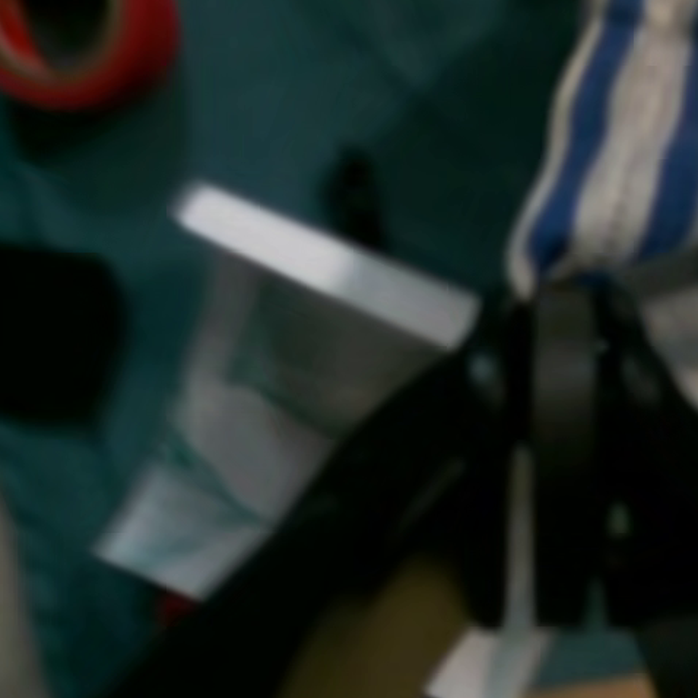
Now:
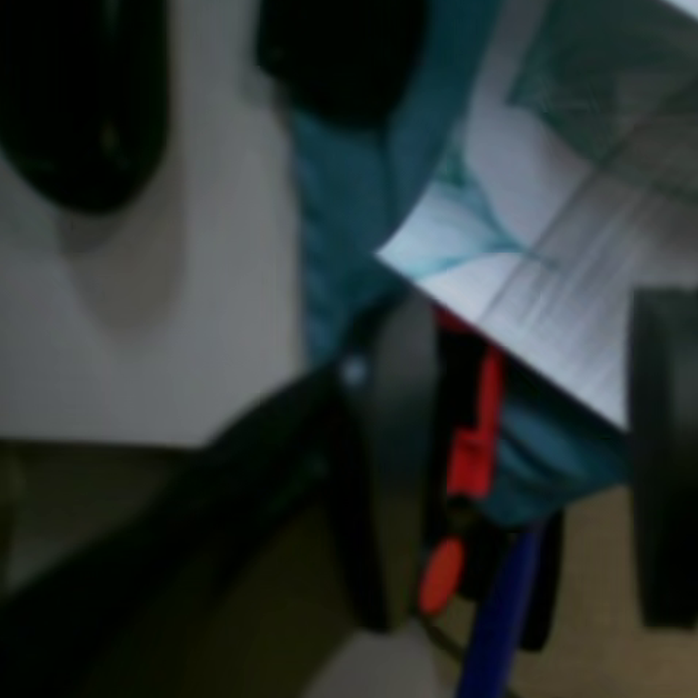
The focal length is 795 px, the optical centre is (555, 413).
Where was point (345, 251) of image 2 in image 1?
[65, 550]
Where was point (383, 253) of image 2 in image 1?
[107, 544]
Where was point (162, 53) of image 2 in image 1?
out of view
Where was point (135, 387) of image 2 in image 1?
out of view
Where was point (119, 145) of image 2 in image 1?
out of view
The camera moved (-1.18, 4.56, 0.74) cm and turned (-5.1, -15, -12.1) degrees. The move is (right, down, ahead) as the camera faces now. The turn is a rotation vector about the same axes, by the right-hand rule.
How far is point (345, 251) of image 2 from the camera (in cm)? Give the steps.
Same point in image 1: (65, 550)
Lens distortion: small
With the camera's turn undone = (65, 550) rotated by (5.1, 15, 12.1) degrees = (310, 394)
Shift in y = 394 − 251 = 143 px
Pixels from centre = 394 − 413 = -19 px
Depth = (focal length × move down − pixels from centre × move ahead) ÷ shift = (795 × 4.56 − (-19) × 0.74) ÷ 143 = (3625.2 − (-14.06)) ÷ 143 = 3639.26 ÷ 143 = 25.4 cm
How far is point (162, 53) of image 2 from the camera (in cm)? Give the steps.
Same point in image 1: out of view, so can't triangulate
Estimated depth ≈ 25.9 cm
